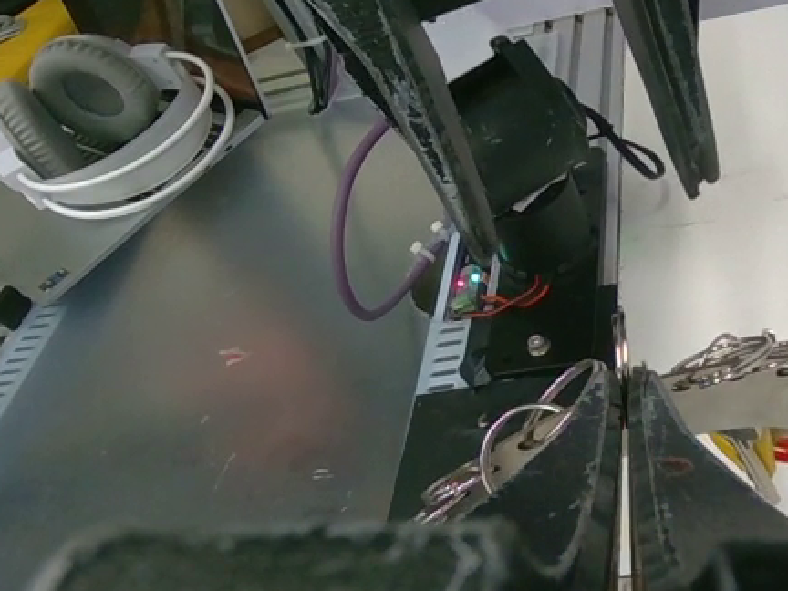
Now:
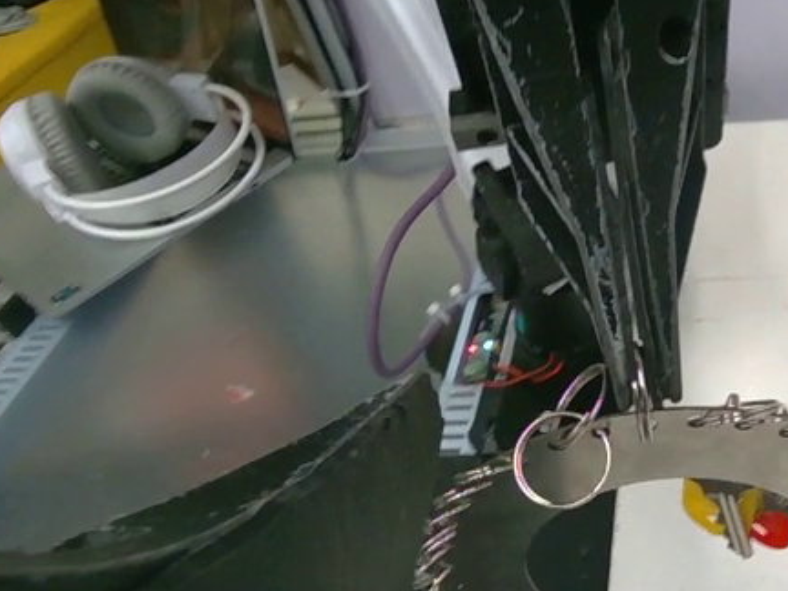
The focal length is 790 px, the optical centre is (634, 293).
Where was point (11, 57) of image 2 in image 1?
[6, 65]
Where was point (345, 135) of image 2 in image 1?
[315, 87]
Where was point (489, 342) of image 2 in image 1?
[476, 274]
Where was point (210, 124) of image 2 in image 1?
[175, 92]
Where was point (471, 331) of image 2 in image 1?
[457, 266]
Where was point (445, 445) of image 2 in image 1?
[437, 383]
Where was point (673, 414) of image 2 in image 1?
moved
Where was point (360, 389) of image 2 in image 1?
[351, 337]
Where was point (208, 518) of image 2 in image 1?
on the gripper
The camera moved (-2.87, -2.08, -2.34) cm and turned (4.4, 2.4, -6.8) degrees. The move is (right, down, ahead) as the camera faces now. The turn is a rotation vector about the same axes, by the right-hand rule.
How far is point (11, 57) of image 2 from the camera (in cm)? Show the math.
In image 1: (6, 65)
Lens distortion: too large to triangulate
Depth by eye ≈ 215.2 cm
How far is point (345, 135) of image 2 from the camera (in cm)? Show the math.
In image 1: (315, 87)
Lens distortion: small
With the camera's turn undone = (315, 87) rotated by (-4.4, -2.4, 6.8) degrees = (306, 110)
Parallax in x = 306 - 345 = -39 px
Pixels from centre = 306 - 634 = -328 px
Depth = (focal length * move right - pixels from centre * move ahead) / parallax = (790 * (-2.87) - (-328) * (-2.34)) / (-39) = (-2267.3 - 767.52) / (-39) = -3034.82 / (-39) = 77.8 cm
